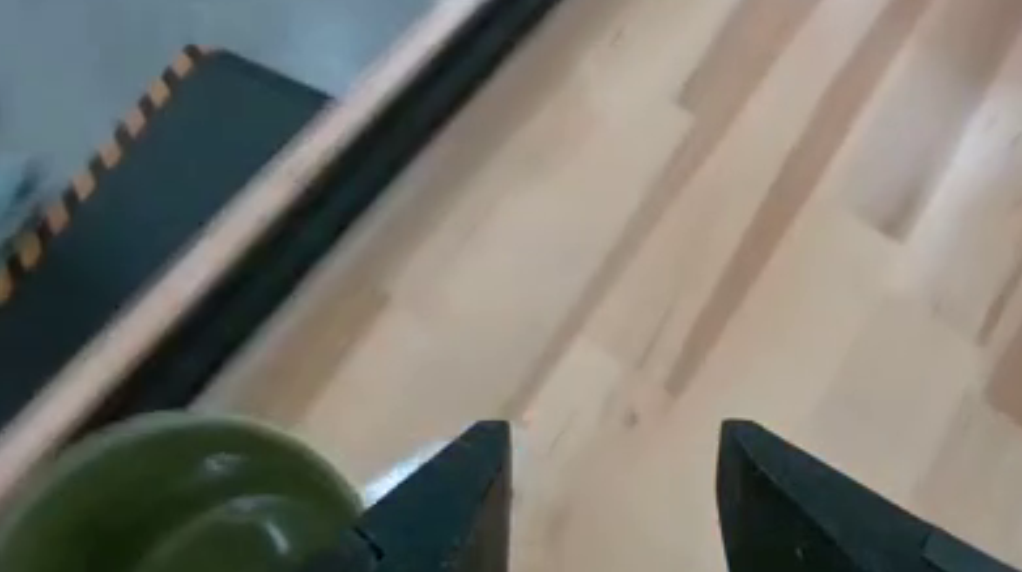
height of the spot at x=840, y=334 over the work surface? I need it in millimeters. 0
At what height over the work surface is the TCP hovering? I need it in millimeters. 188
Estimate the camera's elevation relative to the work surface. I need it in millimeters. 295
